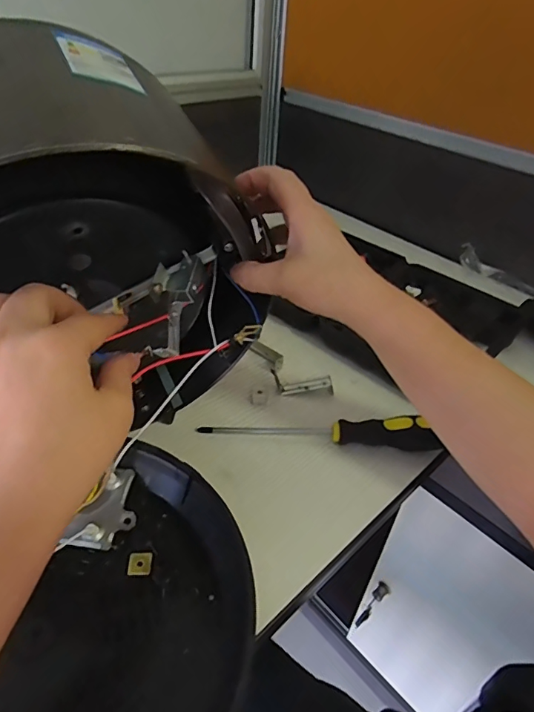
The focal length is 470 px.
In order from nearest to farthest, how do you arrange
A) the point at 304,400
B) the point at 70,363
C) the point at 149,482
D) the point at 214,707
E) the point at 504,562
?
the point at 70,363, the point at 214,707, the point at 149,482, the point at 304,400, the point at 504,562

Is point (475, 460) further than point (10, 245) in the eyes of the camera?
Yes

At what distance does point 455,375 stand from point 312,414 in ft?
0.529

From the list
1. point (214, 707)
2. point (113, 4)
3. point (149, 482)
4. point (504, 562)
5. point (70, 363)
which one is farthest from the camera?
point (113, 4)

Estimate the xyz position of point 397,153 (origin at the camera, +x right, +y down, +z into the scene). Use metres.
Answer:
(0.195, -0.302, 0.696)

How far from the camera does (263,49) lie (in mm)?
782

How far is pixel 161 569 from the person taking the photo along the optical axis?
1.020ft

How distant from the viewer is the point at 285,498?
1.239ft

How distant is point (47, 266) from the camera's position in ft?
0.914

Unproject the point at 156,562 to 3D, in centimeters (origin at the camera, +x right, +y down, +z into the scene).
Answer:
(-7.4, 14.0, 31.5)

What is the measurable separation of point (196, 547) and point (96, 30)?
0.867 meters

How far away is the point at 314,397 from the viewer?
0.456m

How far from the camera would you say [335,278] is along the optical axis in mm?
289

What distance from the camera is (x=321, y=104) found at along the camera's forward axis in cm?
76.1

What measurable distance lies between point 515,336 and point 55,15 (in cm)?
86.7

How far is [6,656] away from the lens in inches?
10.48

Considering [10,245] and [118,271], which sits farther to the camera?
[118,271]

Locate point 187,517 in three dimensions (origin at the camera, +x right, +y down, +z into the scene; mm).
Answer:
(-58, 118, 339)

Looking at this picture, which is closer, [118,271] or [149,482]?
[118,271]

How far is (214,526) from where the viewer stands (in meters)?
0.331

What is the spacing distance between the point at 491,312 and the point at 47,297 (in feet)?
1.626

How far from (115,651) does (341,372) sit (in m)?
0.315

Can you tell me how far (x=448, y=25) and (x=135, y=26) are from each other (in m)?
0.507
